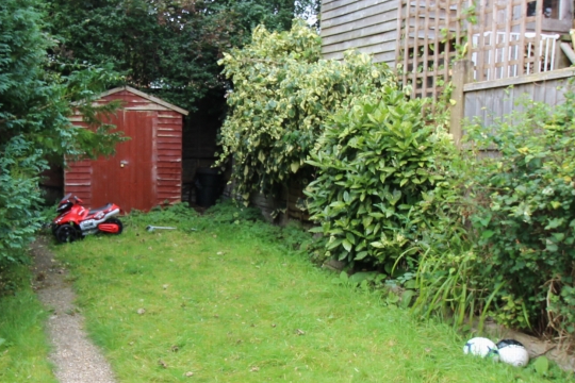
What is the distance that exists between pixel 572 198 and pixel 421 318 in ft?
5.44

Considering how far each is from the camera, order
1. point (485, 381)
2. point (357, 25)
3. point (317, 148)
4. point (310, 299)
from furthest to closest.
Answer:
point (357, 25), point (317, 148), point (310, 299), point (485, 381)

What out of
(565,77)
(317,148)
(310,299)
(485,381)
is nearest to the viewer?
(485,381)

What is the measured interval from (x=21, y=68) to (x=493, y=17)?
4.89 meters

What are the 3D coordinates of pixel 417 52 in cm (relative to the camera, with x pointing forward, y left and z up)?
(874, -156, 171)

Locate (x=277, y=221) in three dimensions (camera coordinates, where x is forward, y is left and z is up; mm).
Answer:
(10926, 200, -490)

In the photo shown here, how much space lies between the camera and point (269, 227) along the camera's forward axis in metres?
10.7

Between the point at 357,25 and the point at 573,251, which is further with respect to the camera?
the point at 357,25

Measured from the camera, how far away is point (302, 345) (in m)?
5.20

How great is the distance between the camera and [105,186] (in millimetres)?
12196

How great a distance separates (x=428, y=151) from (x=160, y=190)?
22.9ft

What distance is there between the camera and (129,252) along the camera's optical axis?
29.2 feet

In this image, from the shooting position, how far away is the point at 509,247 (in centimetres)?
503

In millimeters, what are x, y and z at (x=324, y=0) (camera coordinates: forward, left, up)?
(12190, -586, 3341)

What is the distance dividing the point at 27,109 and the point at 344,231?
11.5ft

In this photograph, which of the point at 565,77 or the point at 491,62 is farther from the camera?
the point at 491,62

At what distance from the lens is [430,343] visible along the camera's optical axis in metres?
5.26

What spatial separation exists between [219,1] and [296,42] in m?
5.51

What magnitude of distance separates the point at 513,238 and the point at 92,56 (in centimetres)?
1100

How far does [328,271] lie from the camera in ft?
25.2

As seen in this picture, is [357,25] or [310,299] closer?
[310,299]

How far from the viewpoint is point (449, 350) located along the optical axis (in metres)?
5.10

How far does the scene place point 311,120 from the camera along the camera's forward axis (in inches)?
356
